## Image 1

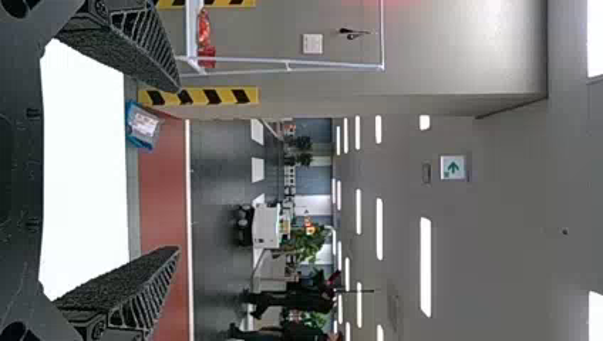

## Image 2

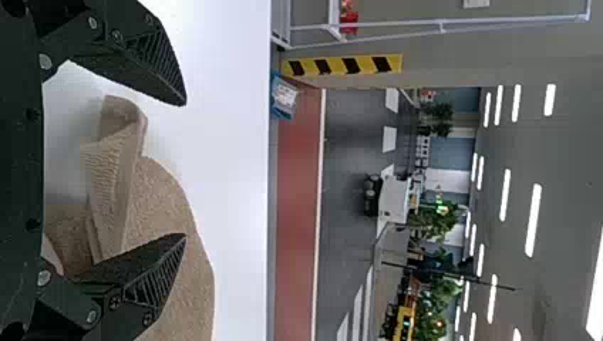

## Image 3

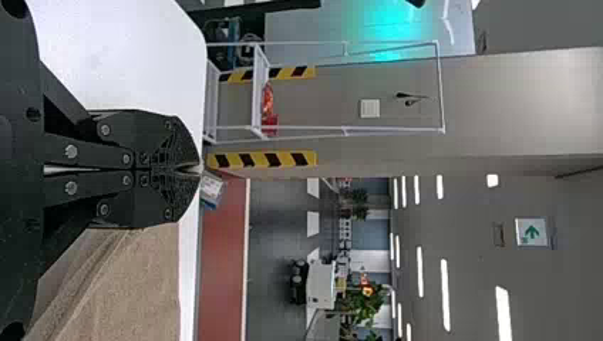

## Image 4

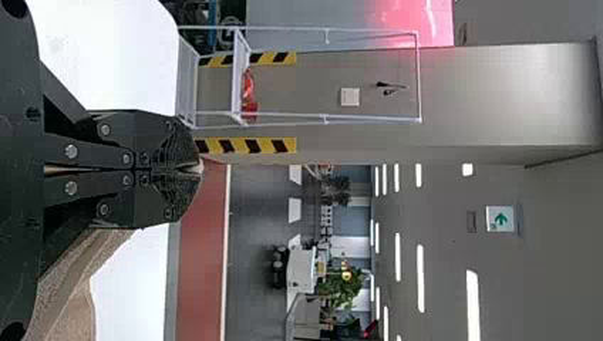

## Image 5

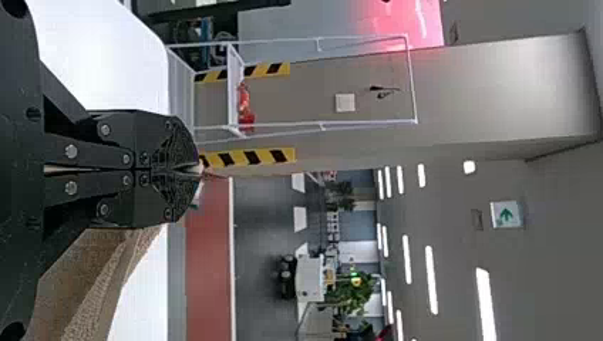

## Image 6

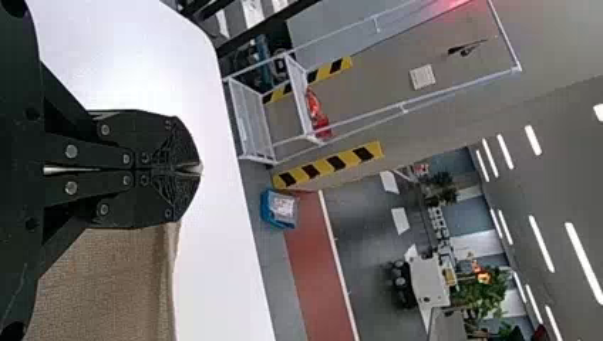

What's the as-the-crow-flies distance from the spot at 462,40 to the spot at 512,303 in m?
It's about 12.55 m.
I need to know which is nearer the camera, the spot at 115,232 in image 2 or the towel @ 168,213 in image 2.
That would be the spot at 115,232 in image 2.
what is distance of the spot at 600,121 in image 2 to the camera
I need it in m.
I'd estimate 3.41 m.
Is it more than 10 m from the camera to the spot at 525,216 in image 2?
no
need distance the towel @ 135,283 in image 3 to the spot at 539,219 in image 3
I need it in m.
It comes to 3.14 m.
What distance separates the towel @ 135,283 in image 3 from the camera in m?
About 0.37 m from the camera.
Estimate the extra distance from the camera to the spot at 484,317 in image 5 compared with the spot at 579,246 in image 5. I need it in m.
The spot at 484,317 in image 5 sits 1.47 m further back.
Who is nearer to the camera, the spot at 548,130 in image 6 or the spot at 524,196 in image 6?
Going with the spot at 548,130 in image 6.
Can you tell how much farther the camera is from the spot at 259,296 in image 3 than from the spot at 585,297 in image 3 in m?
Looks like 1.20 m.
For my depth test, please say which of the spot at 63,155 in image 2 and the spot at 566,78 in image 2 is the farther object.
The spot at 566,78 in image 2, by depth.
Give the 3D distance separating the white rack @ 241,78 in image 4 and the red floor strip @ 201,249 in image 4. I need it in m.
I get 1.41 m.
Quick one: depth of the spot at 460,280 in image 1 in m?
Depth: 3.14 m.
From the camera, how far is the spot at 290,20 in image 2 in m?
The spot at 290,20 in image 2 sits about 2.03 m away.
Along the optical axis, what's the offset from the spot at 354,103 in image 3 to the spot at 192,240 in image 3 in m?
Just about -1.56 m.
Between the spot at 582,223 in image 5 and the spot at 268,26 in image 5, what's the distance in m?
Just about 2.59 m.
